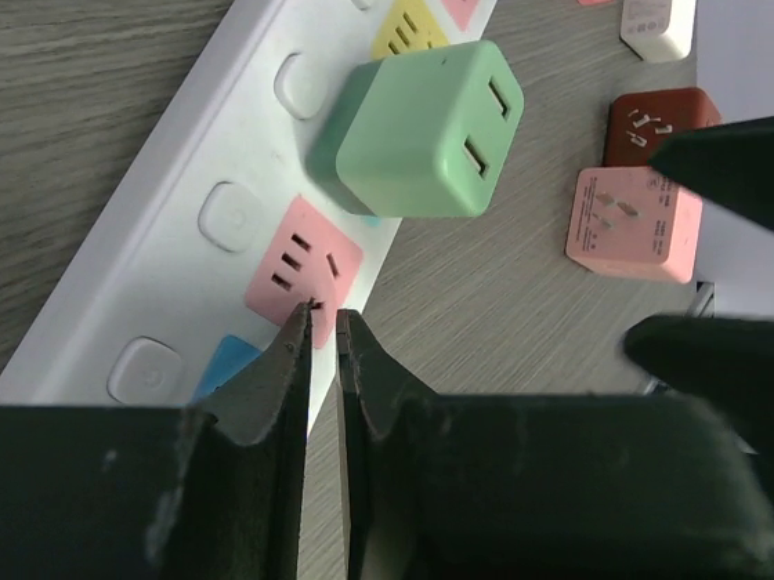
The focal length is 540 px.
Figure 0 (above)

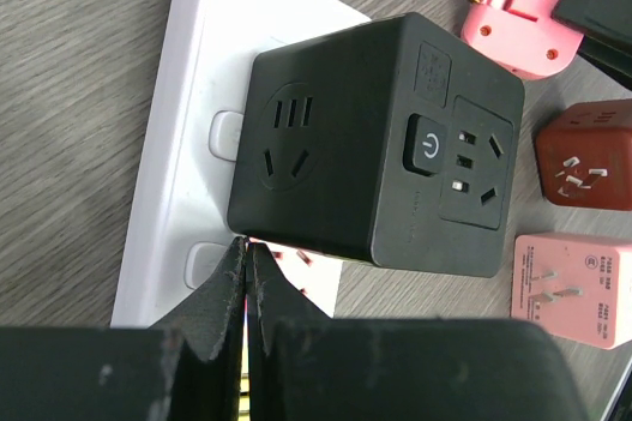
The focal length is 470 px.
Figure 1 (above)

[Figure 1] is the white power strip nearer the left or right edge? Left.
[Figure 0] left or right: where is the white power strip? Left.
